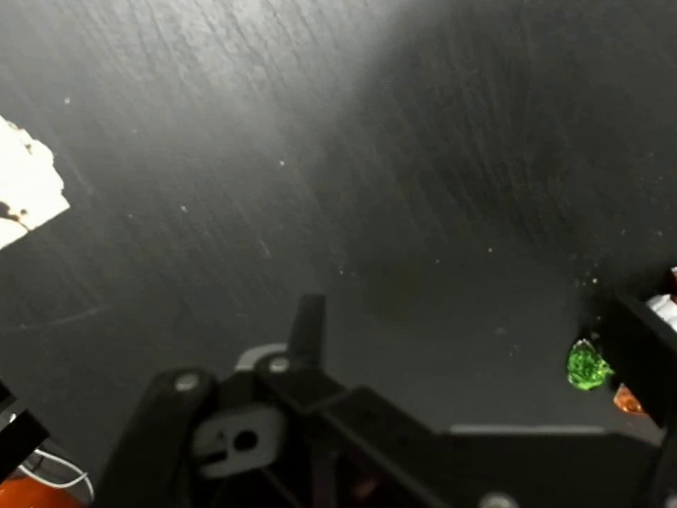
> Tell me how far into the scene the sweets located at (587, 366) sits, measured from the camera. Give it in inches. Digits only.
7.0
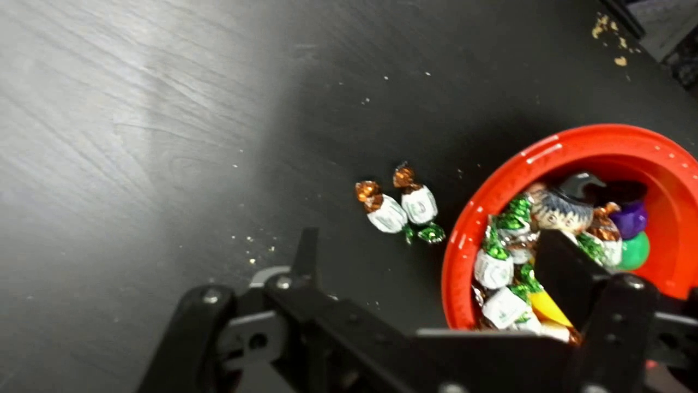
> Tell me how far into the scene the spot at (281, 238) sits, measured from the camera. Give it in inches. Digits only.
10.7
